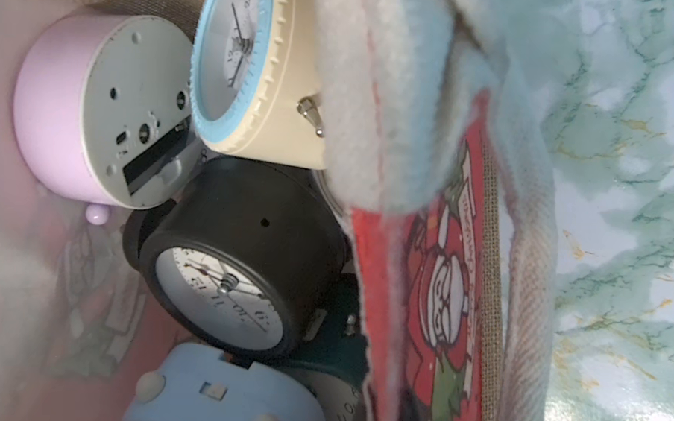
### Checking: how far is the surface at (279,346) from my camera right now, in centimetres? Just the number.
24.3

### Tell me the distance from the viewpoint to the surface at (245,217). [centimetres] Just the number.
22.7

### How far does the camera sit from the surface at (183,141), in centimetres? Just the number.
24.5

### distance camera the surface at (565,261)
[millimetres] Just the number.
283

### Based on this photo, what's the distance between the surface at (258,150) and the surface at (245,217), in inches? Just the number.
1.9

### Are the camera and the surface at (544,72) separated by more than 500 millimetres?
no

